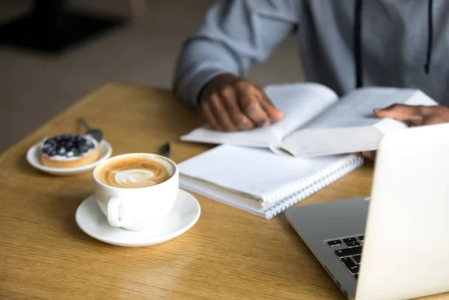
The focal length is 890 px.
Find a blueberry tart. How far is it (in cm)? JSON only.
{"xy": [69, 151], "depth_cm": 124.9}
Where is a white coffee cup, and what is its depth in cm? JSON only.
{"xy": [137, 198], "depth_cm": 105.8}
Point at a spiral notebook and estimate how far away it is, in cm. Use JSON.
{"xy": [261, 178], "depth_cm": 121.7}
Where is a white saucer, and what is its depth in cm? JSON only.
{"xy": [139, 238], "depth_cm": 107.5}
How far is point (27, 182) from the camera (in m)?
1.237
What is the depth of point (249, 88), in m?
1.398
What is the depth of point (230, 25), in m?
1.670
